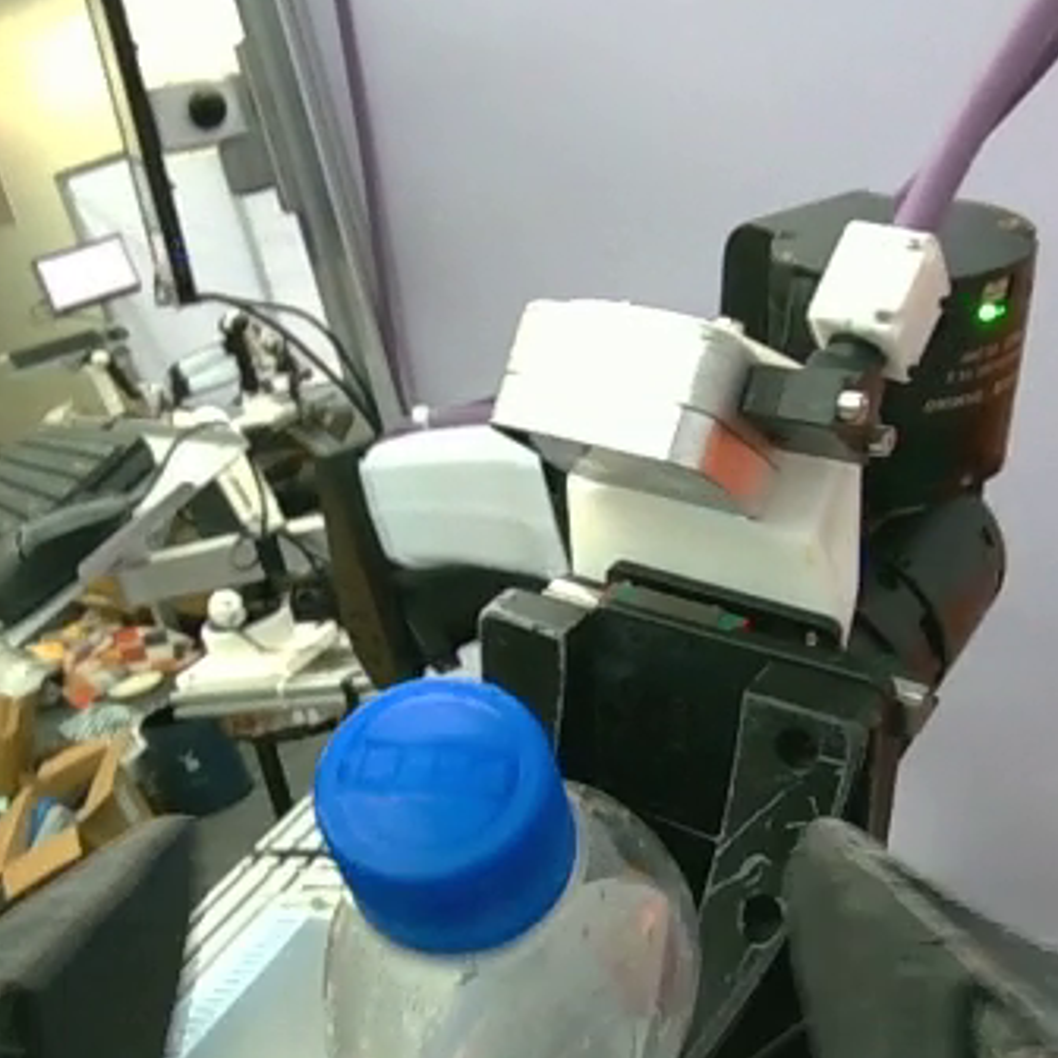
1. Give your best guess for how wide the blue cap at (442, 807) is.
0.028 m.
